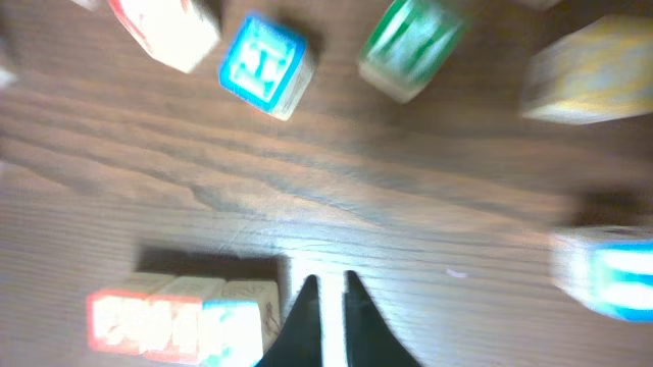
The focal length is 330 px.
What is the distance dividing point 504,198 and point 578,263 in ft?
0.136

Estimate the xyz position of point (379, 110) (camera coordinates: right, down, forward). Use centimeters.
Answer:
(2.9, -3.7, 17.4)

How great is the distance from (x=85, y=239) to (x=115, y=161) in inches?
2.12

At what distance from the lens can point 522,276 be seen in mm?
169

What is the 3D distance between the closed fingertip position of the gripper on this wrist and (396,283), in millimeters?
95

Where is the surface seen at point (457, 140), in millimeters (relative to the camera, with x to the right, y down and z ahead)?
(69, -21, 169)

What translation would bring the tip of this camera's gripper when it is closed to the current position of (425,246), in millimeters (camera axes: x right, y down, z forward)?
(54, -1, 80)

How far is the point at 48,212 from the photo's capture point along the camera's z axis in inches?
8.17

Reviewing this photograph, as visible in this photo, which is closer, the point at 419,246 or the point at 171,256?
the point at 419,246

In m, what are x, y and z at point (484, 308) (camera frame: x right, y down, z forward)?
(0.084, 0.066, 0.172)

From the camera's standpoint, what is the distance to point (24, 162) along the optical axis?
208 mm

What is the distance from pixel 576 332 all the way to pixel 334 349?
0.126m

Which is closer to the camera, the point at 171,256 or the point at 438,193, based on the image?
the point at 438,193

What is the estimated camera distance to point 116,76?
194 millimetres

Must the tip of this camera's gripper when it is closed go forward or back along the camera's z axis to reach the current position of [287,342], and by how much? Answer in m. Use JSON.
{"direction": "back", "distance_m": 0.034}

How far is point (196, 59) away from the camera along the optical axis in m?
0.183

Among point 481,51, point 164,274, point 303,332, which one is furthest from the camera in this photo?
point 164,274

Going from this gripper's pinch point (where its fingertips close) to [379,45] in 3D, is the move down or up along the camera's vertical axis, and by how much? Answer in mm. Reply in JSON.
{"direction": "up", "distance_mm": 94}

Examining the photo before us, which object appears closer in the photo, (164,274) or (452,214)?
(452,214)

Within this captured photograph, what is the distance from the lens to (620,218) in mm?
160

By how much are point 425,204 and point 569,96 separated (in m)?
0.077

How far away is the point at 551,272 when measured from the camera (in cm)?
16.6

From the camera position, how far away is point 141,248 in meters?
0.200

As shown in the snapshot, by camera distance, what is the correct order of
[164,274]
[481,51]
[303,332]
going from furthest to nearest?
[164,274] → [481,51] → [303,332]

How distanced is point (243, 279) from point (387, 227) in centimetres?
8.8

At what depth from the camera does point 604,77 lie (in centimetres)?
13.0
